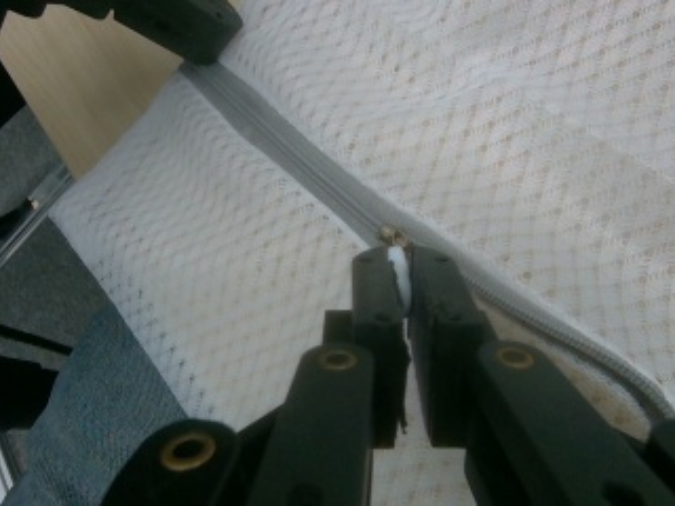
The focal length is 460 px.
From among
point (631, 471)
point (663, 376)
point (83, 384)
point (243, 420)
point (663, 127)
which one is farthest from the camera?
point (83, 384)

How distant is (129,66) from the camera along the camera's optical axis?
223mm

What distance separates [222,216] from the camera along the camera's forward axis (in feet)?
0.593

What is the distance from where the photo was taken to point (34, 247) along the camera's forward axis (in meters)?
1.094

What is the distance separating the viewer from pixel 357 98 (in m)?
0.173

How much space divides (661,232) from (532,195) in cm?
3.7

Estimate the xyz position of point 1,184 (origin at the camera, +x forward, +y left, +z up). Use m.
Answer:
(1.185, 0.846, 0.173)

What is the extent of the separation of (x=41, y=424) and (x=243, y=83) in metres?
0.200

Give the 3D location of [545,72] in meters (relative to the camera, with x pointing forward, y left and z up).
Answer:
(0.149, -0.069, 0.060)

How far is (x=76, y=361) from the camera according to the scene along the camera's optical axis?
23.8 cm

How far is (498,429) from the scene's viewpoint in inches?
2.27

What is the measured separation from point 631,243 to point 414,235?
0.064 meters

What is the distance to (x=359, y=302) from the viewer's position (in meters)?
0.082

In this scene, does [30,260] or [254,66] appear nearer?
[254,66]

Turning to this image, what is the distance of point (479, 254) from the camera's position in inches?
5.42

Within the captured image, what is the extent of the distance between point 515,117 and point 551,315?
0.226 ft

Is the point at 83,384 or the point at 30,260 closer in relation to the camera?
the point at 83,384

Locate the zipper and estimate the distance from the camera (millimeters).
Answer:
[281, 135], 180 millimeters
